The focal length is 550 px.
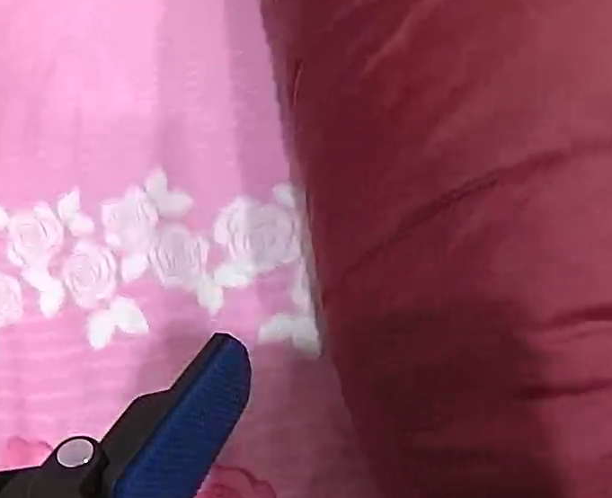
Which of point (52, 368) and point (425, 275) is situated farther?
point (52, 368)

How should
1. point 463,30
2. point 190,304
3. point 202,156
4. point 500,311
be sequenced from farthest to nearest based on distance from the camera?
point 202,156 > point 190,304 > point 463,30 > point 500,311

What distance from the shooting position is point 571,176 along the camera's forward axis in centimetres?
9.6

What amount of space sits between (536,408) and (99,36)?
24.1 centimetres

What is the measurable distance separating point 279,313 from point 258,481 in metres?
0.052

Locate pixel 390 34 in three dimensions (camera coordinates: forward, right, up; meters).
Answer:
(0.131, 0.020, 0.054)

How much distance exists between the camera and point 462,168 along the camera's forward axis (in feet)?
0.349

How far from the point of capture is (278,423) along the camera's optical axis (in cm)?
15.6

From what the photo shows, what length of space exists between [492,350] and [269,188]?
116 mm

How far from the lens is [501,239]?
0.097 metres

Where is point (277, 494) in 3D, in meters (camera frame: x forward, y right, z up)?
(0.147, -0.012, -0.069)

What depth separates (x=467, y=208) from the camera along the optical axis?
0.103 metres

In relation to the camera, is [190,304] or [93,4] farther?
[93,4]

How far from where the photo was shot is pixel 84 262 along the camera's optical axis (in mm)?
183

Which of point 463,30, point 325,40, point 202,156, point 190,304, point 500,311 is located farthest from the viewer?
point 202,156

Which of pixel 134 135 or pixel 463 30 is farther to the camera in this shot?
pixel 134 135

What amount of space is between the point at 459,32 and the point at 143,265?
0.408 ft

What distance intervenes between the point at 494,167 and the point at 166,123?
145mm

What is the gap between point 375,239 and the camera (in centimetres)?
12.0

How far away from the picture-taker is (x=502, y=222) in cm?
9.8

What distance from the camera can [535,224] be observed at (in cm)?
9.5

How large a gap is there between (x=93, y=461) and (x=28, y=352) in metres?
0.105

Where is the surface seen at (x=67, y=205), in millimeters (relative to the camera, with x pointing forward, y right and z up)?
(193, -90, 13)
